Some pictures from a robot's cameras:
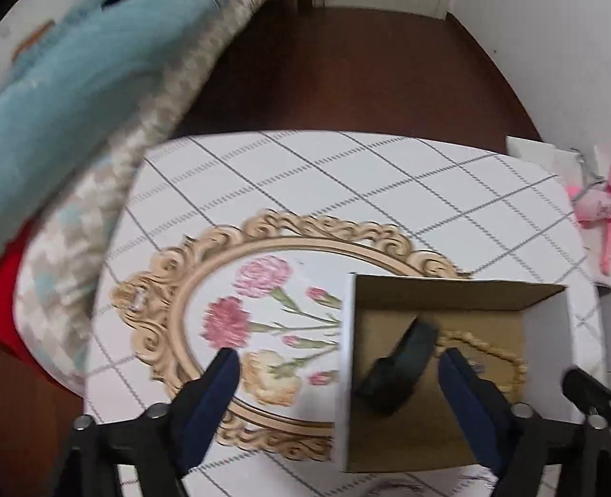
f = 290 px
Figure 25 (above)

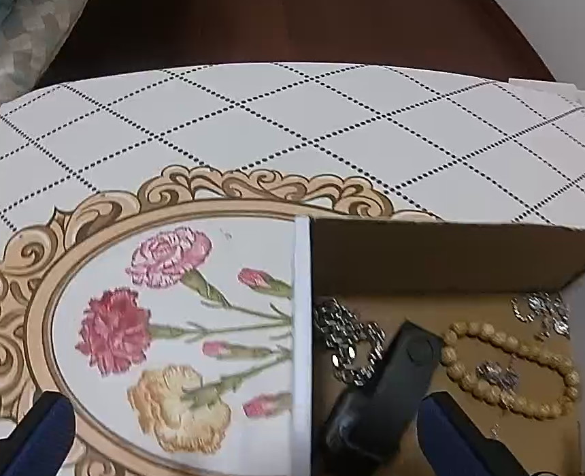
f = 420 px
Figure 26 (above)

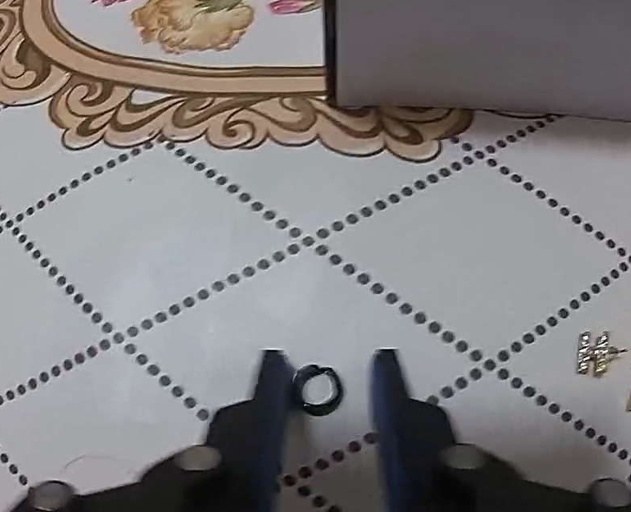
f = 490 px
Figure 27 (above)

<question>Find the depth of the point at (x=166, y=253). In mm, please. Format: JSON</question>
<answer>{"result_mm": 145}</answer>
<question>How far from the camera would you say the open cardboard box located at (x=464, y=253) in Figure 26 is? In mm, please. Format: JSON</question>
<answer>{"result_mm": 187}</answer>
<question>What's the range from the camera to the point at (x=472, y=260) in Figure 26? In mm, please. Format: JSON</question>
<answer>{"result_mm": 192}</answer>
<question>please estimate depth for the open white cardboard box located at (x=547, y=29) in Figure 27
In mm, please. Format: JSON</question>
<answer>{"result_mm": 119}</answer>
